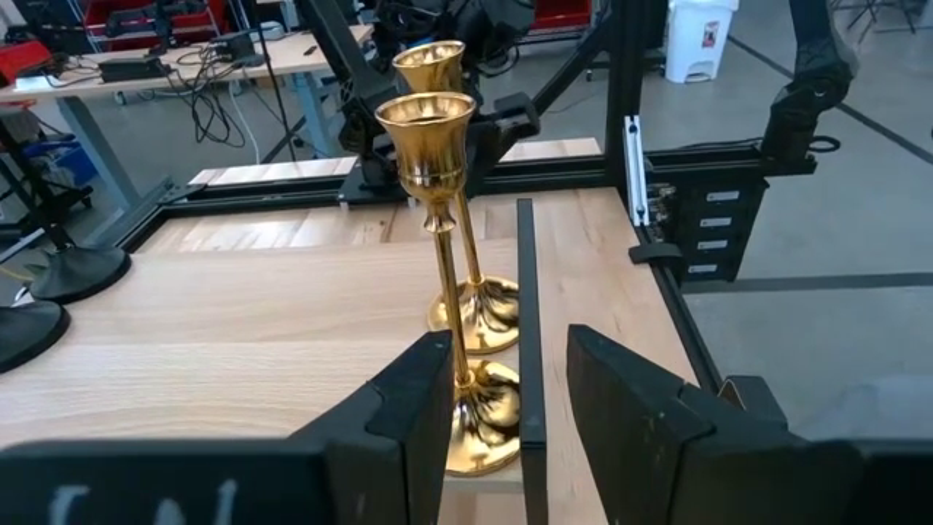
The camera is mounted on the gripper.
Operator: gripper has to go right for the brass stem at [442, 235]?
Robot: No.
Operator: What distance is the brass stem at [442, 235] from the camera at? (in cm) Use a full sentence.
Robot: From where the picture was taken, the brass stem at [442, 235] is about 17.4 cm away.
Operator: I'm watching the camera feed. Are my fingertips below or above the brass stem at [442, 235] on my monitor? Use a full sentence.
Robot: In the 2D image, the fingertips are below the brass stem at [442, 235].
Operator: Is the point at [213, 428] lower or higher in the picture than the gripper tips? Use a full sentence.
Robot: In the picture, the point at [213, 428] appears lower than the gripper tips.
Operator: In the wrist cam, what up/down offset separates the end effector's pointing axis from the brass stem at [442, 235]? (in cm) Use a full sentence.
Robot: Measured in the wrist cam image, the brass stem at [442, 235]'s vertical distance from the end effector's aim line is 0.7 cm up.
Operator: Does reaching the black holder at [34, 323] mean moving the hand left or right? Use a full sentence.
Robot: The lateral correction needed for the black holder at [34, 323] is to the left.
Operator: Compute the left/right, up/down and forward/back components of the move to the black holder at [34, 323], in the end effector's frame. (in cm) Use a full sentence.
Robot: The TCP reaches the black holder at [34, 323] after a tool-frame translation of 31.0 cm left, 9.0 cm down and 19.1 cm forward.
